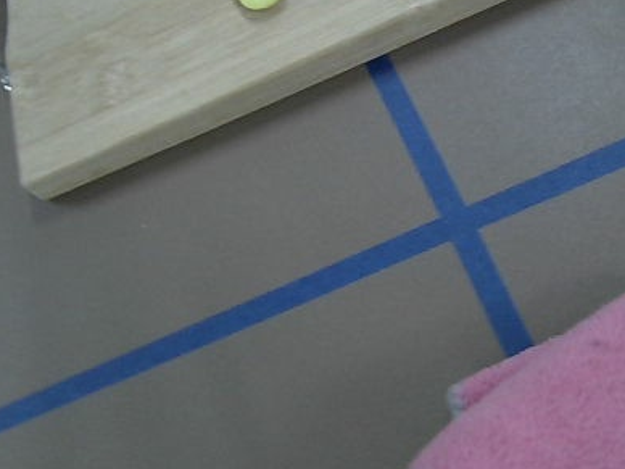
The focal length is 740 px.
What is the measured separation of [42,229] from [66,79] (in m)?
0.07

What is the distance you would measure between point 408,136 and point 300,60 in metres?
0.05

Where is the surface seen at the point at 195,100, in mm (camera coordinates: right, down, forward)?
(-49, -56, 311)

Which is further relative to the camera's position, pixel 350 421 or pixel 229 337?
pixel 229 337

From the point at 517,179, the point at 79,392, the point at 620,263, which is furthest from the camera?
the point at 79,392

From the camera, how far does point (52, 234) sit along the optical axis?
328 mm

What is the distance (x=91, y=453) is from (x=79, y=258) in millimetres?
83

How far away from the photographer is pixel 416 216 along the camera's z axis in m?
0.28

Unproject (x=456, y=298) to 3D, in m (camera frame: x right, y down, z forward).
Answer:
(0.051, 0.023, 0.264)

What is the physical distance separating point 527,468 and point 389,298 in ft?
0.36

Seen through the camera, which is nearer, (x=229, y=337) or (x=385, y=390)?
(x=385, y=390)

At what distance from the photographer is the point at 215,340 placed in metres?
0.28

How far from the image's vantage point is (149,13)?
0.34m

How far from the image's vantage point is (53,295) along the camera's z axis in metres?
0.32

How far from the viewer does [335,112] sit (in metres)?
0.31

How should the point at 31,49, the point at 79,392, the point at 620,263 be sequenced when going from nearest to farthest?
the point at 620,263 < the point at 79,392 < the point at 31,49

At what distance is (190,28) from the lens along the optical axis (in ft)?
1.07

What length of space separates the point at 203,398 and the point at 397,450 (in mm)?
75

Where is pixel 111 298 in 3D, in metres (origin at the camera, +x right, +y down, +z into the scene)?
(-0.083, 0.027, 0.306)

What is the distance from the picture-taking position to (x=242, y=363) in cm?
27.9

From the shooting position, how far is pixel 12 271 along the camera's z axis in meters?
0.33

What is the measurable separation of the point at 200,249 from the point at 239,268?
0.02m
